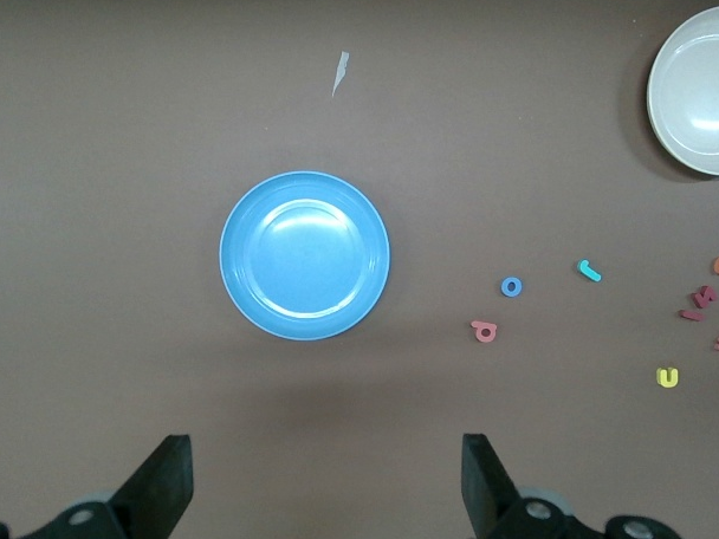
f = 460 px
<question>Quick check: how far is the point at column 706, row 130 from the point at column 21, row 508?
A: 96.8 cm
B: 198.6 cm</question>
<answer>A: 96.8 cm</answer>
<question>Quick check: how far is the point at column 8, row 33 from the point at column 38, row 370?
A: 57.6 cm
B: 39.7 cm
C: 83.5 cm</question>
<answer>B: 39.7 cm</answer>
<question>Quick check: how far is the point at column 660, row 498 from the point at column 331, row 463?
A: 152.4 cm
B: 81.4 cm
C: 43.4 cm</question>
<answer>C: 43.4 cm</answer>
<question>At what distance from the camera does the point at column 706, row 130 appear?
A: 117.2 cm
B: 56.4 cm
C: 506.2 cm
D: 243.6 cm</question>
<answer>B: 56.4 cm</answer>
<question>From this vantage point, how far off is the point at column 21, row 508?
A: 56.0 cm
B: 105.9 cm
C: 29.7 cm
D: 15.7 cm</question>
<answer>A: 56.0 cm</answer>
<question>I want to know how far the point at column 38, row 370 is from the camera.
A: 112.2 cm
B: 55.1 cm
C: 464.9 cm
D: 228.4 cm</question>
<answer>B: 55.1 cm</answer>
